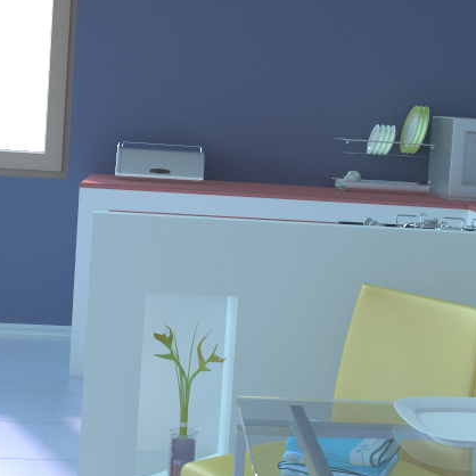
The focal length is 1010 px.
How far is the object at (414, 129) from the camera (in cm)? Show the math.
Edges: (419, 105), (410, 153)
True size ≈ 21.8 cm
Size in pixels = √((419 − 410)² + (153 − 105)²) = 49 px
Depth = focal length × true size / size in pixels = 1010 × 21.8 / 49 = 449.3 cm
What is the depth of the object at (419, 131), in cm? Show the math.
Edges: (423, 106), (415, 149)
True size ≈ 19.6 cm
Size in pixels = √((423 − 415)² + (149 − 106)²) = 44 px
Depth = focal length × true size / size in pixels = 1010 × 19.6 / 44 = 449.9 cm
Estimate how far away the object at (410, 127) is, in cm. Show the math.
Edges: (413, 107), (409, 153)
True size ≈ 20.7 cm
Size in pixels = √((413 − 409)² + (153 − 107)²) = 46 px
Depth = focal length × true size / size in pixels = 1010 × 20.7 / 46 = 454.5 cm
